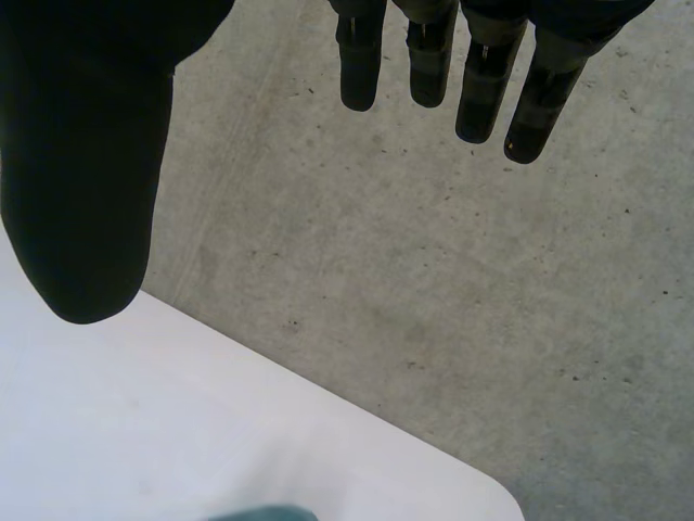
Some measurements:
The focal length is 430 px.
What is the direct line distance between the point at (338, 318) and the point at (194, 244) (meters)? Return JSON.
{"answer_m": 0.274}

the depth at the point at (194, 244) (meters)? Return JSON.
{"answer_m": 0.724}

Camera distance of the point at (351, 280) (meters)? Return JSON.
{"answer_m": 0.692}

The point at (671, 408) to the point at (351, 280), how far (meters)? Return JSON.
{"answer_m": 0.524}

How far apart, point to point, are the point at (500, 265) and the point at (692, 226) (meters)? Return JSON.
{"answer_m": 0.270}

